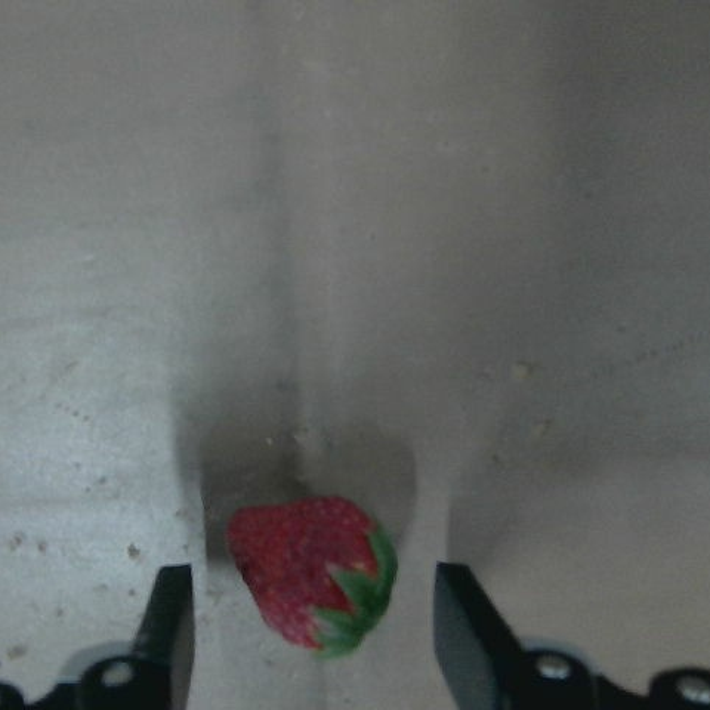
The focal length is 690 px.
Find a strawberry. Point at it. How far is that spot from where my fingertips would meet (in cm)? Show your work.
Where the fingertips would meet: at (313, 604), depth ≈ 16.0 cm
Strawberry: at (315, 562), depth ≈ 14.7 cm
Forward = object depth - fingertip depth = 14.7 - 16.0 = -1.3 cm
Right of the fingertips ≈ 0.0 cm
Down from the fingertips ≈ -1.4 cm
Straight-line distance = sqrt(forward^2 + right^2 + down^2) = sqrt((-1.3)^2 + 0.0^2 + (-1.4)^2) = 1.9 cm
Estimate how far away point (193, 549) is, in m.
0.169
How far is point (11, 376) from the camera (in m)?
0.163
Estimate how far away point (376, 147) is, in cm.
14.9
